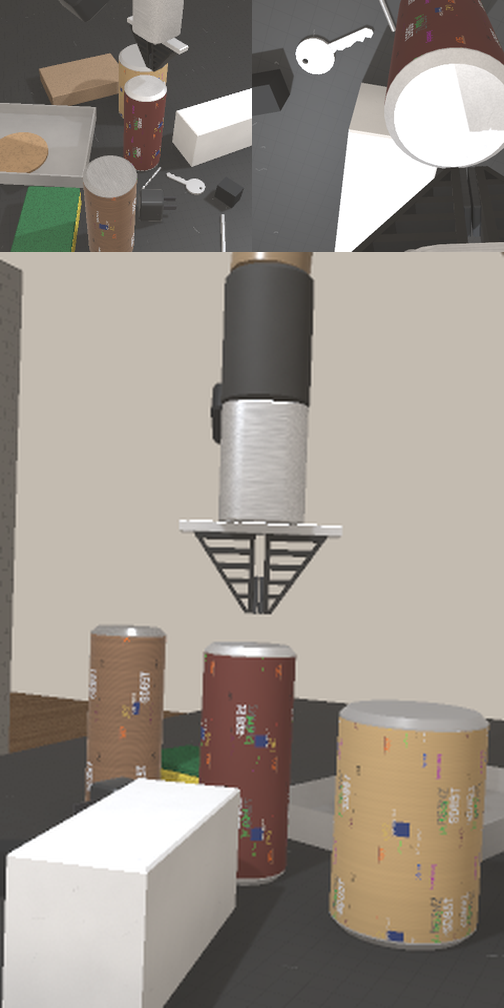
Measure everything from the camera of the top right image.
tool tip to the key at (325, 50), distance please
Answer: ~170 mm
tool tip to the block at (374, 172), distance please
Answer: ~119 mm
